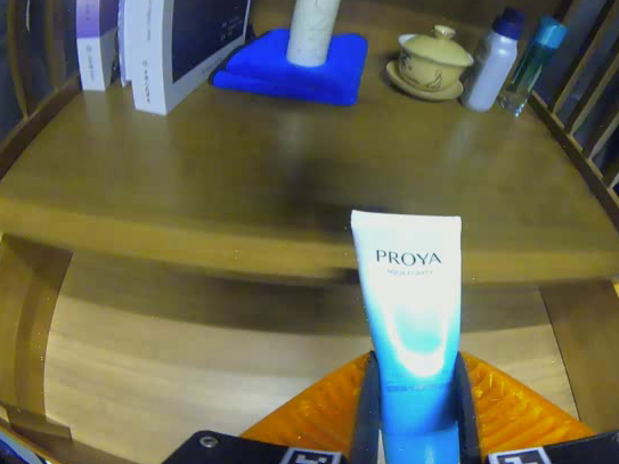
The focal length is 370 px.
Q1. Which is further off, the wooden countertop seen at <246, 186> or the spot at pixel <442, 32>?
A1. spot at pixel <442, 32>

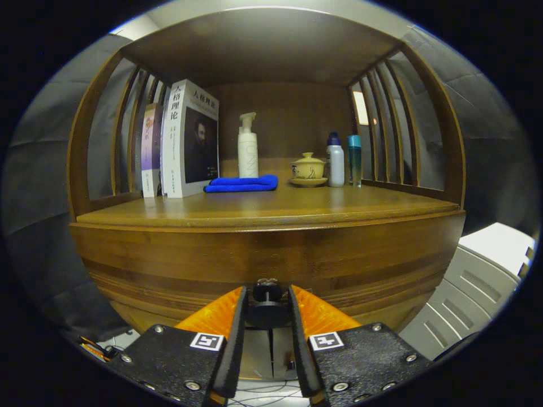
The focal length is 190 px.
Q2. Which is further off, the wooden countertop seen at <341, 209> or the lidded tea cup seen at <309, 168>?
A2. lidded tea cup

